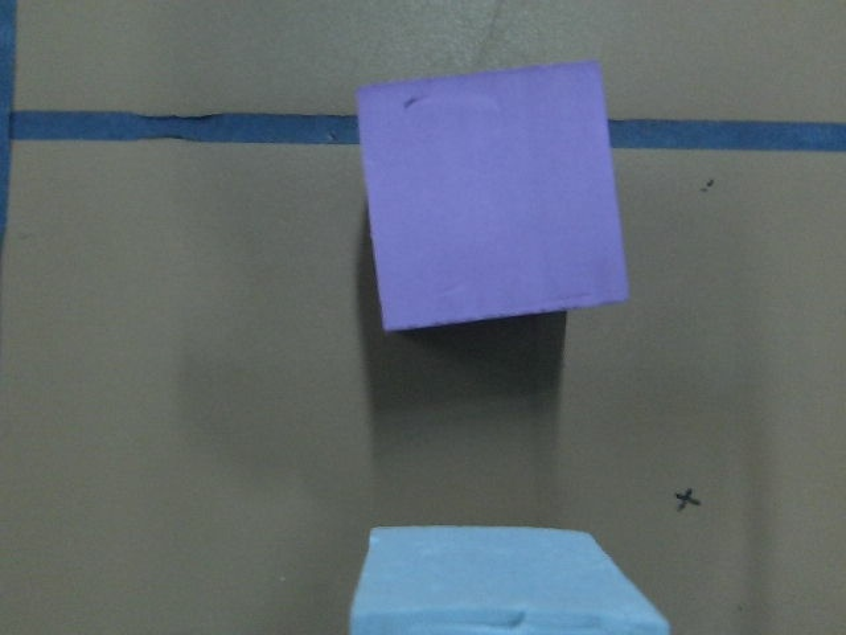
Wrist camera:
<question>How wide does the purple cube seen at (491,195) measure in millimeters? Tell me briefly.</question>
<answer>The true width of the purple cube seen at (491,195) is 59 millimeters.</answer>
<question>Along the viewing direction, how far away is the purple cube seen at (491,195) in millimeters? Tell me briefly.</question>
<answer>The distance from the camera to the purple cube seen at (491,195) is 145 millimeters.</answer>
